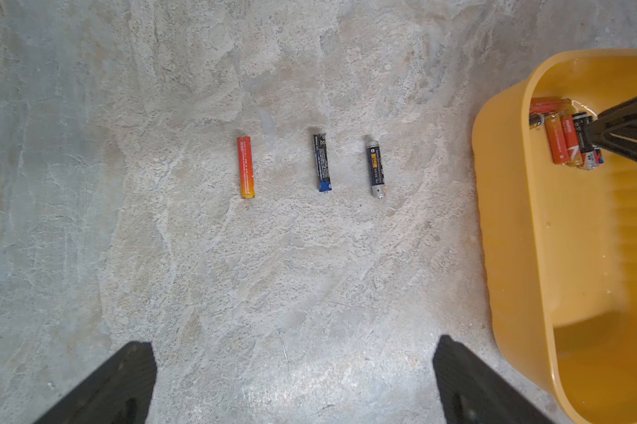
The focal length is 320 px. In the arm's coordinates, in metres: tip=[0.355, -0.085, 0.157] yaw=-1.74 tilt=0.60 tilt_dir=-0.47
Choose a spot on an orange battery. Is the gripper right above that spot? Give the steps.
Orange battery: pixel (247, 187)
Spot straight below the gripper: (259, 263)
Error right in the image ≈ -0.010 m
Error up in the image ≈ 0.052 m
Image right, in the arm's axes = (cos(yaw), sin(yaw)) = (cos(-1.74), sin(-1.74)) = (-0.168, -0.986)
Image up, in the arm's axes = (-sin(yaw), cos(yaw)) = (0.986, -0.168)
Move = error right × image right + error up × image up = -0.010 × (-0.168, -0.986) + 0.052 × (0.986, -0.168) = (0.053, 0.001) m
Goal = tip + move = (0.355, -0.085) + (0.053, 0.001) = (0.408, -0.084) m
Length of the move = √(0.053² + 0.001²) = 0.053 m
Lined up (within 0.02 m)? 0.053 ≥ 0.02, so no
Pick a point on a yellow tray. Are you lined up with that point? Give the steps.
Yellow tray: pixel (609, 287)
Spot straight below the gripper: (259, 263)
Error right in the image ≈ 0.319 m
Error up in the image ≈ -0.030 m
Image right, in the arm's axes = (cos(yaw), sin(yaw)) = (cos(-1.74), sin(-1.74)) = (-0.168, -0.986)
Image up, in the arm's axes = (-sin(yaw), cos(yaw)) = (0.986, -0.168)
Move = error right × image right + error up × image up = 0.319 × (-0.168, -0.986) + (-0.030) × (0.986, -0.168) = (-0.083, -0.309) m
Goal = tip + move = (0.355, -0.085) + (-0.083, -0.309) = (0.272, -0.394) m
Length of the move = √((-0.083)² + (-0.309)²) = 0.320 m
Lined up (within 0.02 m)? 0.320 ≥ 0.02, so no
